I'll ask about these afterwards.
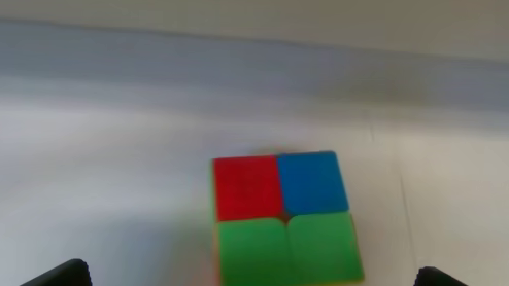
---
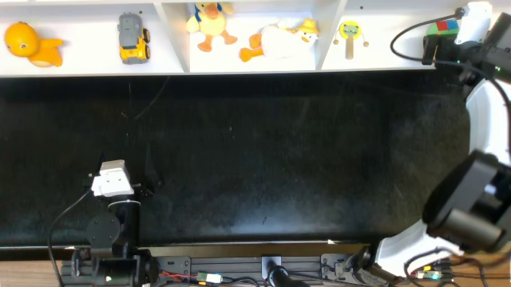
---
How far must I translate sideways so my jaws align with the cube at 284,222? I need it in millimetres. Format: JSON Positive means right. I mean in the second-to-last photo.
{"right_mm": 12}
